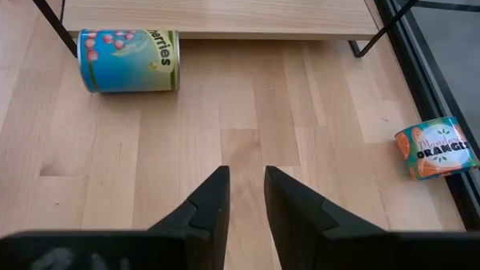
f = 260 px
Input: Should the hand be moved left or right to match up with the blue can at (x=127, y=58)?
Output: left
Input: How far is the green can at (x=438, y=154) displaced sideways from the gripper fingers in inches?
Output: right: 9 inches
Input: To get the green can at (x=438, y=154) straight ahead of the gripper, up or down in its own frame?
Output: down
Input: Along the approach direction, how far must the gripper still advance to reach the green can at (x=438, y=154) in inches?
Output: approx. 6 inches
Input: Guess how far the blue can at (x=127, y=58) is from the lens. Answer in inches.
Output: approx. 10 inches
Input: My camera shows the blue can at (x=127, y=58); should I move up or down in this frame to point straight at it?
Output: up
